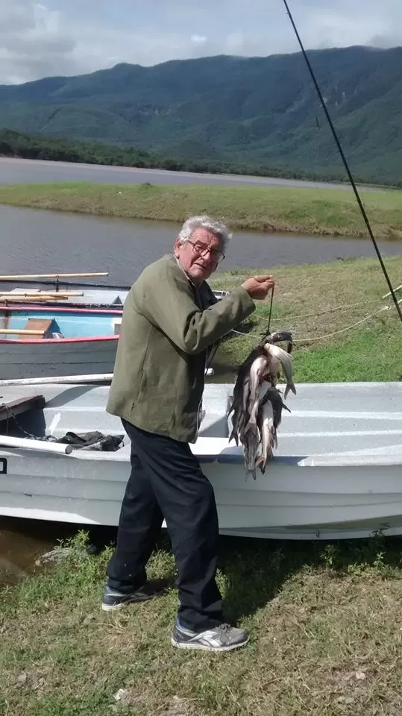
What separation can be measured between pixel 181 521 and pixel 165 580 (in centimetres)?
100

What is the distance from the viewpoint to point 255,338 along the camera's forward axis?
11414 millimetres

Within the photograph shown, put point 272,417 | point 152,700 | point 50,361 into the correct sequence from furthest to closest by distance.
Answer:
point 50,361, point 272,417, point 152,700

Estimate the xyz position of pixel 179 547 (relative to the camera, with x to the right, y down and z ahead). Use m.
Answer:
(-0.12, 1.05, 3.69)

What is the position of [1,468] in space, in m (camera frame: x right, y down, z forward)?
(-1.49, 0.82, 4.96)

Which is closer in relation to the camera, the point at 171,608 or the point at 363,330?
the point at 171,608

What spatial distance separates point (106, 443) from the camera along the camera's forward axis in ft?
17.1

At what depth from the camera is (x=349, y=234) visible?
125 ft

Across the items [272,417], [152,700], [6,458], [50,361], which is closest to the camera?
[152,700]

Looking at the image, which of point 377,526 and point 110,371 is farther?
point 110,371

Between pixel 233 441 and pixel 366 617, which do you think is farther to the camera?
pixel 233 441

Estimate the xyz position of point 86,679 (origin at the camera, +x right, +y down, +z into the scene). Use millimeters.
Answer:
(-622, 1738, 3584)

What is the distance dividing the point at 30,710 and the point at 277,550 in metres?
1.97

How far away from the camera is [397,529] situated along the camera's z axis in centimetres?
454

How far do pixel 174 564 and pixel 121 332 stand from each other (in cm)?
192

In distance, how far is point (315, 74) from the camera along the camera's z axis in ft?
15.6

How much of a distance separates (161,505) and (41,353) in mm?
6074

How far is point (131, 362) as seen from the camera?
11.6ft

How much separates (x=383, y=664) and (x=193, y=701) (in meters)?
1.02

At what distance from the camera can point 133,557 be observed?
13.3 ft

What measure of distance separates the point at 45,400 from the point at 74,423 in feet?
1.23

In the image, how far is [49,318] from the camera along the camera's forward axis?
35.2 feet

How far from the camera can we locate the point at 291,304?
42.6 feet
